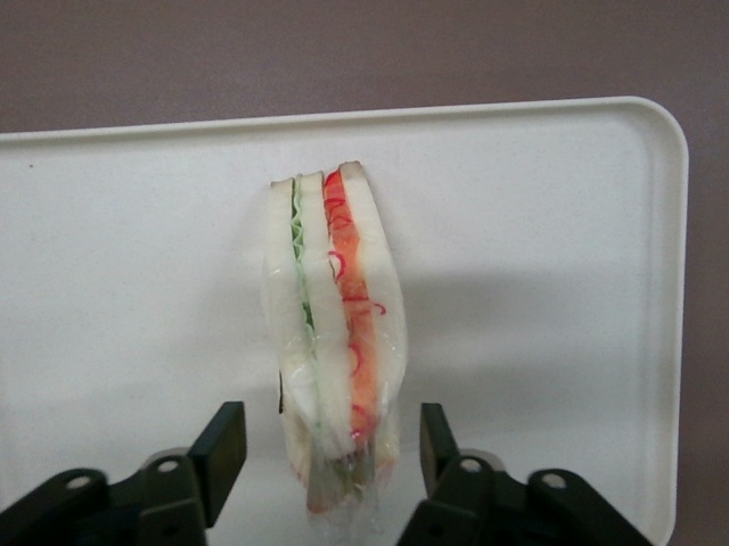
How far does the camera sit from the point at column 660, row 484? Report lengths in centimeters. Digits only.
25.8

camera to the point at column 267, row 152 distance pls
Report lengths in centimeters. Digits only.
21.9

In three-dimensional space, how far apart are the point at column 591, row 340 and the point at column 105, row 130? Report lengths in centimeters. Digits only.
27.3

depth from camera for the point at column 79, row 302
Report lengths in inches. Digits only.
8.8

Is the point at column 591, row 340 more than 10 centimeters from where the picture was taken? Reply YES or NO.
YES

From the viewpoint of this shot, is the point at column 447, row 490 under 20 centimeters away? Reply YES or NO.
YES

